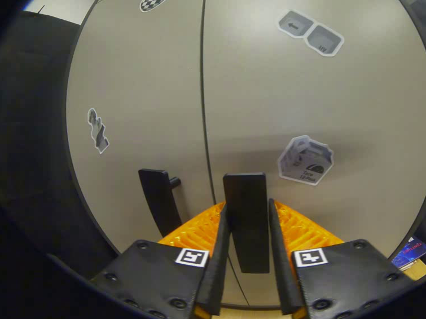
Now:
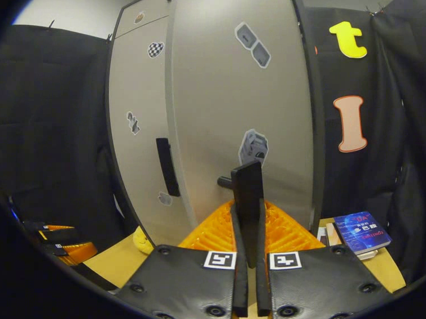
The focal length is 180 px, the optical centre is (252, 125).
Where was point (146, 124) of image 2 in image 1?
[121, 134]
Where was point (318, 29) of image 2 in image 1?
hidden
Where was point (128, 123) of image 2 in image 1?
[89, 131]
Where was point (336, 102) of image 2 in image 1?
hidden
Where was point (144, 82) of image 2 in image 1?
[124, 51]
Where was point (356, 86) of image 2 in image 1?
hidden
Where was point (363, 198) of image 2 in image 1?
hidden
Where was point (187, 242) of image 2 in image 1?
on the gripper
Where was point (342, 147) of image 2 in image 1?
hidden
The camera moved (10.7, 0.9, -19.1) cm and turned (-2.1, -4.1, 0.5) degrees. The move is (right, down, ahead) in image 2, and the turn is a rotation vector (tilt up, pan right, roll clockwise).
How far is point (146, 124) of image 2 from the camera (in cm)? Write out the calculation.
Same point in image 1: (121, 134)
Lens distortion: too large to triangulate
Depth ~ 36.2 cm
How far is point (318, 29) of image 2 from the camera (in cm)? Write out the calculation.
Same point in image 1: hidden, so can't triangulate
Depth ~ 80.7 cm
